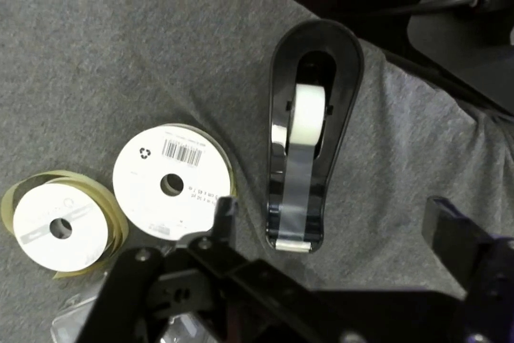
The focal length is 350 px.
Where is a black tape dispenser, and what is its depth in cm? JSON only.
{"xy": [336, 128], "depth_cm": 25.9}
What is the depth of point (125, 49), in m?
0.294
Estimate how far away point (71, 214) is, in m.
0.306
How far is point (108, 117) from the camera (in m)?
0.307
